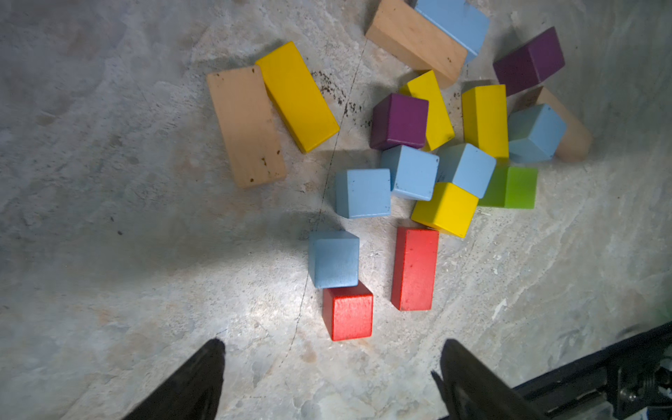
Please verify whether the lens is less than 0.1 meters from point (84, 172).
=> No
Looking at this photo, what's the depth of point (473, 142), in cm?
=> 19.2 centimeters
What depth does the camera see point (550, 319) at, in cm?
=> 24.4 centimeters
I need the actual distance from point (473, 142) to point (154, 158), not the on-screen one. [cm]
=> 23.3 centimeters
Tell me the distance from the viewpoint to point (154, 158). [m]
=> 0.149 meters
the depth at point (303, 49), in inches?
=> 6.5 inches
